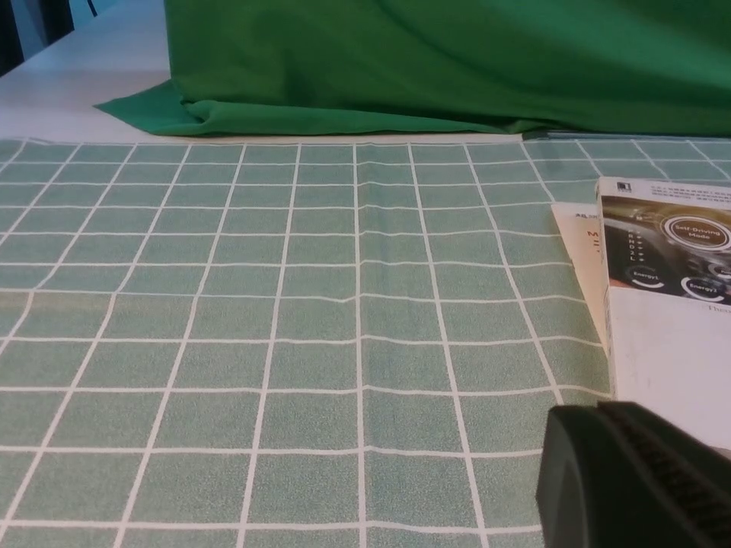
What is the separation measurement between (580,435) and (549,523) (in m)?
0.02

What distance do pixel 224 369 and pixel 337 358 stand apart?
5.5cm

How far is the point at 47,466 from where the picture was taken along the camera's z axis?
0.28m

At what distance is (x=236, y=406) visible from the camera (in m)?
0.31

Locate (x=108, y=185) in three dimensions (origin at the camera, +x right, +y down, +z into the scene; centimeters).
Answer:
(-18.4, -6.4, 48.6)

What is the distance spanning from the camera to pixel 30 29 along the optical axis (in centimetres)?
113.1

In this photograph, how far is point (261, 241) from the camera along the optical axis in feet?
1.41

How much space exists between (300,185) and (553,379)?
9.58 inches

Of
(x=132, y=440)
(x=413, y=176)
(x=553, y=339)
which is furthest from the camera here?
(x=413, y=176)

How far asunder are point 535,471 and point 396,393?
70 mm

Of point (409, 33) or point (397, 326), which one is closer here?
point (397, 326)

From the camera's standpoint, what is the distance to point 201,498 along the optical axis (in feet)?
0.87

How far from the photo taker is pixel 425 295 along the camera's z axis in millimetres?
383

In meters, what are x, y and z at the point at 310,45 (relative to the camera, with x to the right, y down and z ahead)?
(-0.043, -0.178, 0.537)

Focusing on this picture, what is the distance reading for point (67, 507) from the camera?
10.21 inches

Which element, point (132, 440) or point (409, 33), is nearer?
point (132, 440)

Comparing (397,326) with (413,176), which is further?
(413,176)

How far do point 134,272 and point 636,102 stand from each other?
41.6 cm

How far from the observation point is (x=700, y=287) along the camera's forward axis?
12.34 inches

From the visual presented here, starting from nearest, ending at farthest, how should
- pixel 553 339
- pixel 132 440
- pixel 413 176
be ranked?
1. pixel 132 440
2. pixel 553 339
3. pixel 413 176

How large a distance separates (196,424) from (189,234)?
0.551 ft

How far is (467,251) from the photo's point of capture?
1.386 feet

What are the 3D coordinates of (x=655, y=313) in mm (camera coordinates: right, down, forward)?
(121, 17, 295)
